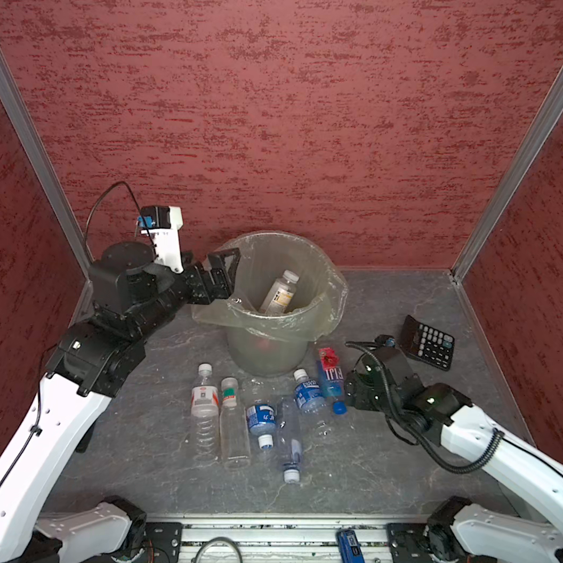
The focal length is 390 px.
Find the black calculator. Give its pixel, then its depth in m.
(418, 341), 1.041 m
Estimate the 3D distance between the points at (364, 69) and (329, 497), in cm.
90.2
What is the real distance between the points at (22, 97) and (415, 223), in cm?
104.7
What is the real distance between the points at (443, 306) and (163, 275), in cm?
93.3
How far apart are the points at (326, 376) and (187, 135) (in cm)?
66.8
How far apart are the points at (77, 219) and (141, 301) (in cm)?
83.0
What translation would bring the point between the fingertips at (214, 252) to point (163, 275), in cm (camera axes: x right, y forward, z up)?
-5.8, -9.9, -4.5
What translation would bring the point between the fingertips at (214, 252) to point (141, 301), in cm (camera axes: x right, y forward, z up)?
-6.6, -17.4, -8.1
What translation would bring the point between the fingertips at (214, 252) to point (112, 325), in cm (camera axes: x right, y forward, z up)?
-10.2, -16.6, -10.9
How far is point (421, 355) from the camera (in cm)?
101.0
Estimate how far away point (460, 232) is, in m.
1.156
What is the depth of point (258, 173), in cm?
100.0
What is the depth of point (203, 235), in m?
1.163
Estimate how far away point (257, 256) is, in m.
0.945
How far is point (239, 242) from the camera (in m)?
0.910
